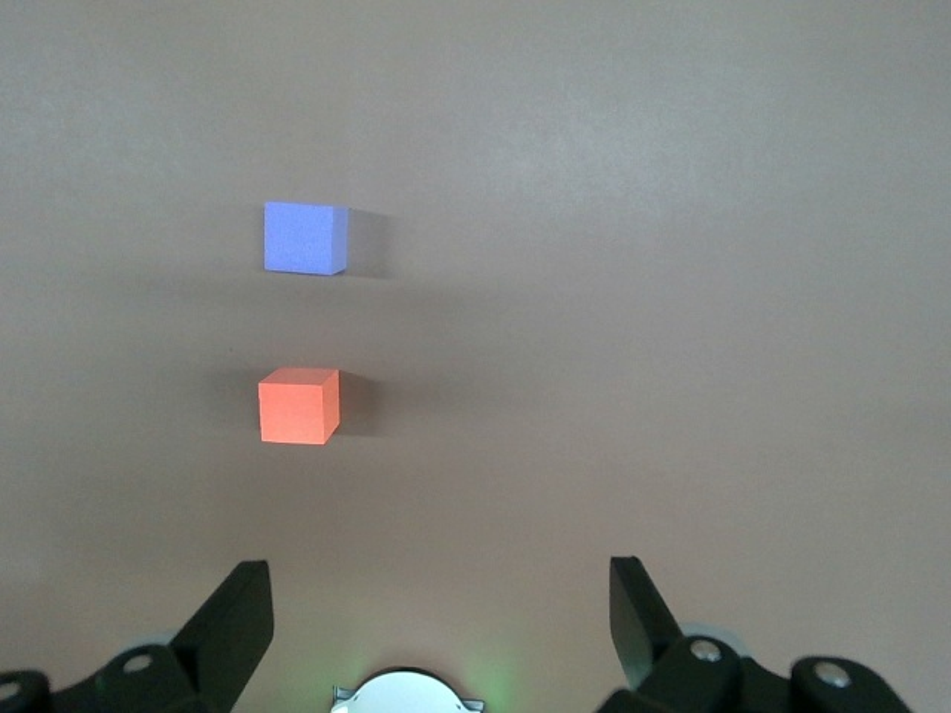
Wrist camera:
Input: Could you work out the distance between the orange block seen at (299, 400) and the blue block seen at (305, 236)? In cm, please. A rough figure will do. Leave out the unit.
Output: 15
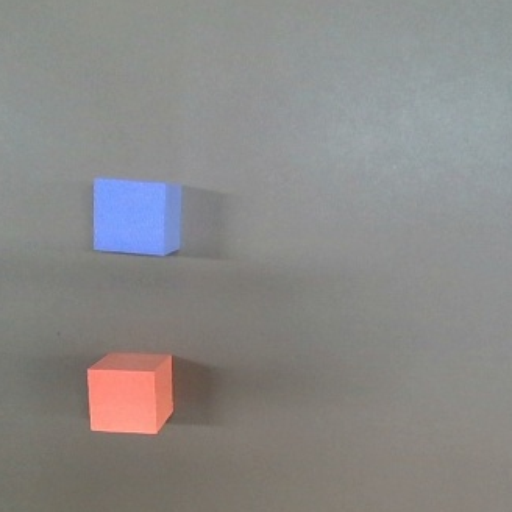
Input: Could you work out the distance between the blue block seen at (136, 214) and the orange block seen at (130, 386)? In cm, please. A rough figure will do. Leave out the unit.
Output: 15
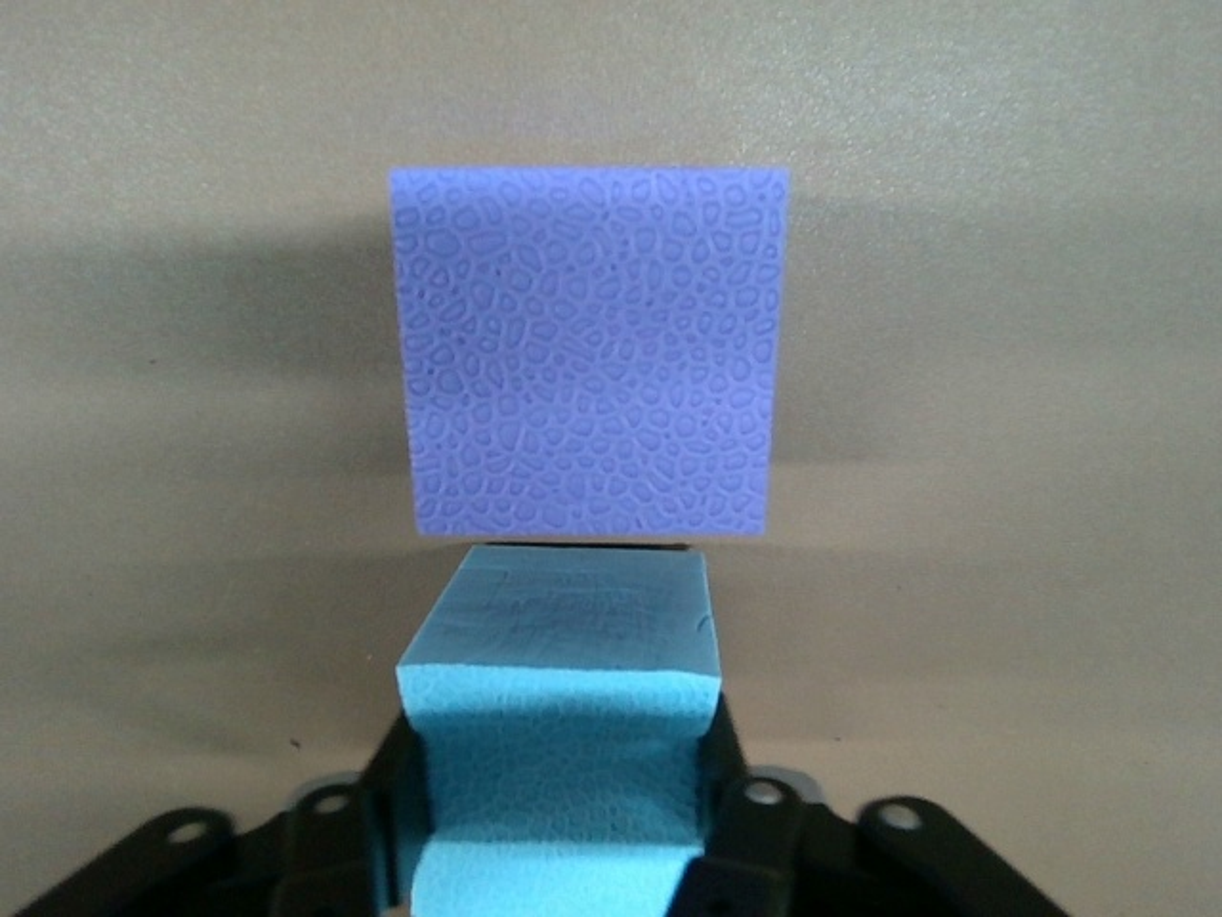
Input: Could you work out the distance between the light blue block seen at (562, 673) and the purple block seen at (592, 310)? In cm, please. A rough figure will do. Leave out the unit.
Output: 7
